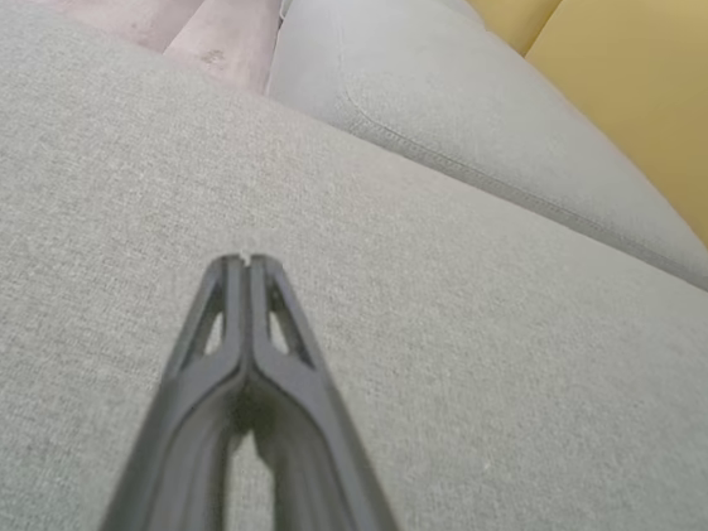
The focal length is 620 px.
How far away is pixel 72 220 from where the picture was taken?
0.742ft

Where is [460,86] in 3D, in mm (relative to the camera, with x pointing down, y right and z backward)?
(-234, 135, -822)

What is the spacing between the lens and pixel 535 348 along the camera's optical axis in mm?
322

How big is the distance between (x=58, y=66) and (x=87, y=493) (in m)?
0.257

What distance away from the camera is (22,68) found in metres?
0.297

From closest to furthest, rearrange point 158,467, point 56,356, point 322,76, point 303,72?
point 158,467
point 56,356
point 322,76
point 303,72

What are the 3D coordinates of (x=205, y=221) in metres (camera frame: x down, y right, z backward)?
(-0.020, -0.066, -0.268)

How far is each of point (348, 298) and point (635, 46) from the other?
4.021 ft

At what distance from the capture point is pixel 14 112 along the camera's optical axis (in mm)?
261

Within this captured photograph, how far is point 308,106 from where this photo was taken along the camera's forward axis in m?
0.752

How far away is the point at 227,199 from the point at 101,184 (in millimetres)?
62

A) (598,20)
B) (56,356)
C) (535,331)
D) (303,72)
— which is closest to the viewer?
(56,356)

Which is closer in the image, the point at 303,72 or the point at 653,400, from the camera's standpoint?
the point at 653,400

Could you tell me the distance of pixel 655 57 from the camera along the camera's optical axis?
1.206 metres

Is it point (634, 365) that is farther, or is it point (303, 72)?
point (303, 72)

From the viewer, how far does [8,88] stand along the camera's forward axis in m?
0.276

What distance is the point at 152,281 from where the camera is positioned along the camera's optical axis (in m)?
0.224

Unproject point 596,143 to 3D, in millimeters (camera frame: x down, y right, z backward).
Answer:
(-190, 365, -1007)

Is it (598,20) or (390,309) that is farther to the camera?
(598,20)

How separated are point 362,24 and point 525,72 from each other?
16.13 inches

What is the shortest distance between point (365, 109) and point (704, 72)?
690 millimetres

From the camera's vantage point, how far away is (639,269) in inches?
20.58

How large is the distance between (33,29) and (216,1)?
1.822 metres
